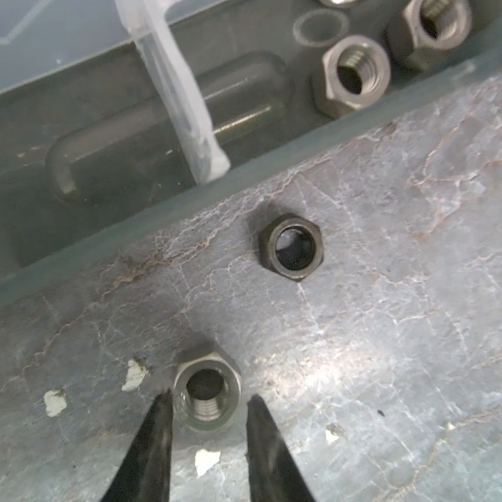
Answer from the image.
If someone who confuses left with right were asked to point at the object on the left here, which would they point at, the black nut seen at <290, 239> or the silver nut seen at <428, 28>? The silver nut.
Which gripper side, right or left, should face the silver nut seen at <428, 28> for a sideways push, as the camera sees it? Right.
